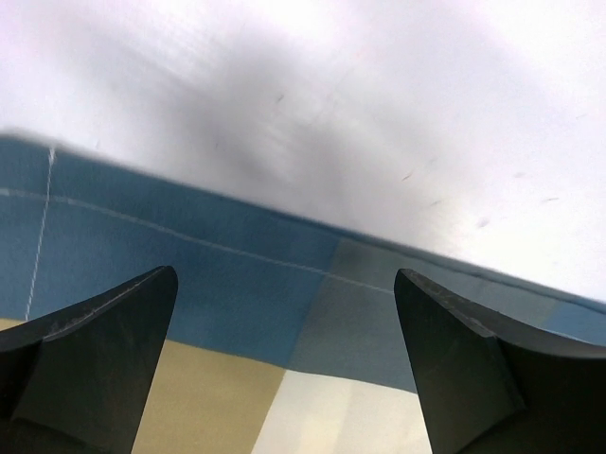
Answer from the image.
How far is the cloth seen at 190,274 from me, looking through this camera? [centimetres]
Roughly 17.3 centimetres.
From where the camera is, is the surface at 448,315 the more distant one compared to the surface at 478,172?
No.
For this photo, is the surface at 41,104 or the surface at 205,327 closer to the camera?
The surface at 41,104.
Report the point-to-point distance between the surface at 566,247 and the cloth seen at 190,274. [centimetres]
Roughly 20.6 centimetres.
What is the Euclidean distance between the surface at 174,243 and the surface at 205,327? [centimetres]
Roughly 4.6 centimetres.
